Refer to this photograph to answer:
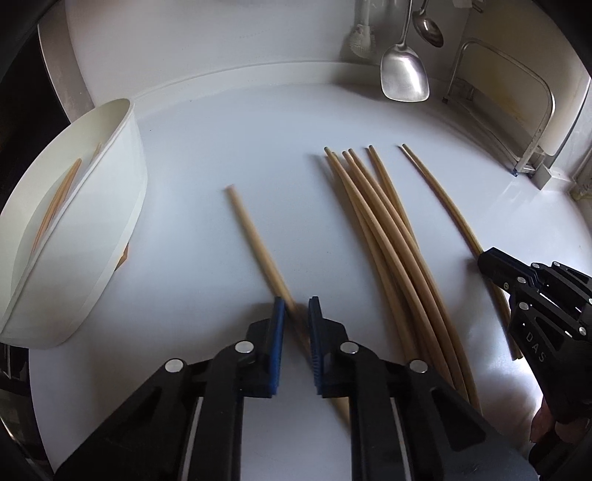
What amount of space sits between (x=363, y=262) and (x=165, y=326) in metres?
0.135

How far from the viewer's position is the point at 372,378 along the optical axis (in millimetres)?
62

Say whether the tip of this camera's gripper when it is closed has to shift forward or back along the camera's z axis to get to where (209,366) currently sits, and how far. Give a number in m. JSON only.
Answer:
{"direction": "back", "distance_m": 0.056}

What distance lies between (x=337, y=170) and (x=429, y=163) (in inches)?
4.41

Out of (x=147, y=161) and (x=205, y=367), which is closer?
(x=205, y=367)

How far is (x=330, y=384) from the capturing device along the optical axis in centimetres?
6.6

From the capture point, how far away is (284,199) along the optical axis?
17.2 centimetres

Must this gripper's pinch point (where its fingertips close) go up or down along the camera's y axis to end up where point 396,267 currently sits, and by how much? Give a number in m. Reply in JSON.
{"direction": "up", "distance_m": 0.022}

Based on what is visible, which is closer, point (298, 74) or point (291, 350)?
point (291, 350)

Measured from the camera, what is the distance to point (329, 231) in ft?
0.516

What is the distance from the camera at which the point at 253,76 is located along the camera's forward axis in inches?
11.20

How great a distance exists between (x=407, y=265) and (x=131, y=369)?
0.643ft

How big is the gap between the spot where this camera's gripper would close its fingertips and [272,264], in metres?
0.031

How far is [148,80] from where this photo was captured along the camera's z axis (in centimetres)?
23.9

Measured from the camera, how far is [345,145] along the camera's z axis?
0.690ft

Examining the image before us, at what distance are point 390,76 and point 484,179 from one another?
0.191m

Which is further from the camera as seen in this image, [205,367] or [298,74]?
[298,74]

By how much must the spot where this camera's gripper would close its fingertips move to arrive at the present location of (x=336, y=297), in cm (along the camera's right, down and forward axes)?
(2.5, -0.5, 0.3)

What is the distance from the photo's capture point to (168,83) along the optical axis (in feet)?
0.851

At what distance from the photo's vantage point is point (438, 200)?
175mm

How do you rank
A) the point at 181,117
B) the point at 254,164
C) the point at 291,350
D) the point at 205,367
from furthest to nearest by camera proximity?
the point at 181,117 → the point at 254,164 → the point at 291,350 → the point at 205,367

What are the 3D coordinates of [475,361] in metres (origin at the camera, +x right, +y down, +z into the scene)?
(0.123, 0.078, 0.105)

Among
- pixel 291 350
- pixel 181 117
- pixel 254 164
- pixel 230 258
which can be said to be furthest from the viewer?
pixel 181 117

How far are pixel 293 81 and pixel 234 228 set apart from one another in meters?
0.297

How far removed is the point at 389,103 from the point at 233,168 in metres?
0.263

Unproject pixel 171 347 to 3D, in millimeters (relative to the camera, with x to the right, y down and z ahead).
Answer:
(-77, 61, 115)

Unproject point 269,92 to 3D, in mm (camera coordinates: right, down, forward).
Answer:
(-40, -233, 285)
